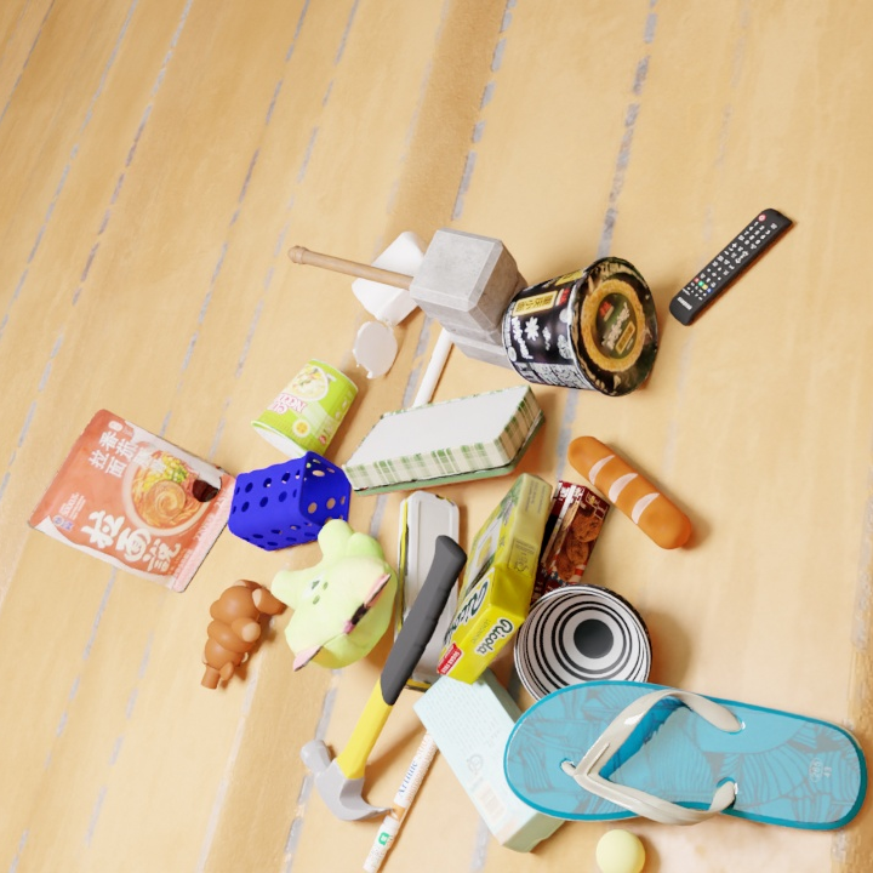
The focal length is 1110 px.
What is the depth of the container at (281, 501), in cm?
129.6
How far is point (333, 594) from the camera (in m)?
1.097
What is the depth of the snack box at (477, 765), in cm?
102.3
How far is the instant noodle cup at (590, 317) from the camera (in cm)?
113.0
